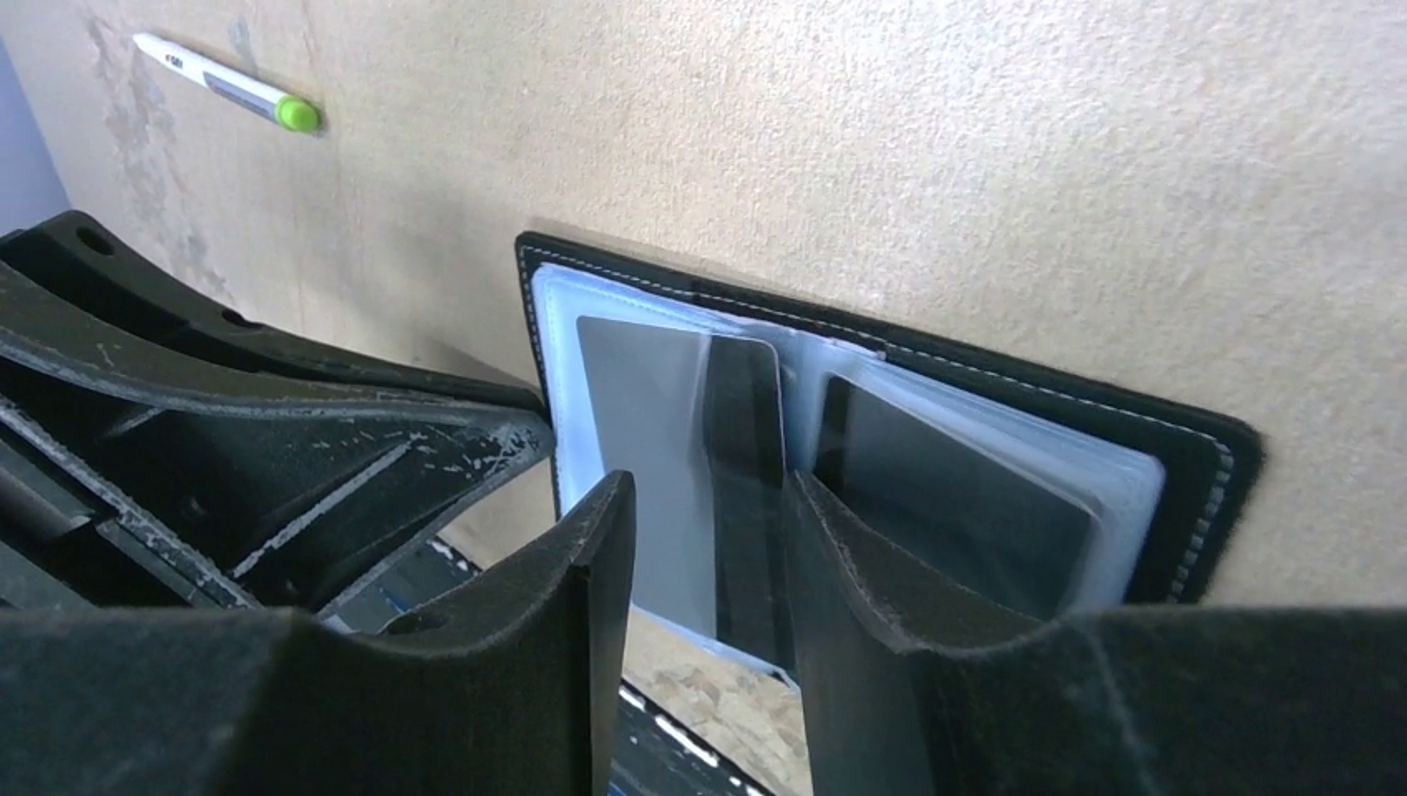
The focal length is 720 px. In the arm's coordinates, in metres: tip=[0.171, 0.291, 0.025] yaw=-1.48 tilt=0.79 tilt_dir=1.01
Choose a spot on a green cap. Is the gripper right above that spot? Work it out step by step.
Green cap: at (296, 115)
Going straight down, the gripper lands at: (749, 457)
Error right in the image: about -0.170 m
Error up in the image: about 0.066 m
Image right, in the arm's axes = (cos(yaw), sin(yaw)) = (cos(-1.48), sin(-1.48)) = (0.091, -0.996)
Image up, in the arm's axes = (-sin(yaw), cos(yaw)) = (0.996, 0.091)
Move = error right * image right + error up * image up = -0.170 * (0.091, -0.996) + 0.066 * (0.996, 0.091) = (0.050, 0.175) m
New position = tip + move = (0.171, 0.291) + (0.050, 0.175) = (0.221, 0.466) m
Length of the move = sqrt(0.050^2 + 0.175^2) = 0.182 m
Lined up (within 0.02 m)? 0.182 >= 0.02, so no
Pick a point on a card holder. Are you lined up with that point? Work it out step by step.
Card holder: at (1057, 485)
Going straight down, the gripper lands at: (749, 457)
Error right in the image: about 0.063 m
Error up in the image: about 0.016 m, after correcting for the viewing angle (in raw pixels, the point is below the landing spot)
Image right, in the arm's axes = (cos(yaw), sin(yaw)) = (cos(-1.48), sin(-1.48)) = (0.091, -0.996)
Image up, in the arm's axes = (-sin(yaw), cos(yaw)) = (0.996, 0.091)
Move = error right * image right + error up * image up = 0.063 * (0.091, -0.996) + 0.016 * (0.996, 0.091) = (0.022, -0.061) m
New position = tip + move = (0.171, 0.291) + (0.022, -0.061) = (0.193, 0.230) m
Length of the move = sqrt(0.022^2 + (-0.061)^2) = 0.065 m
Lined up (within 0.02 m)? 0.065 >= 0.02, so no
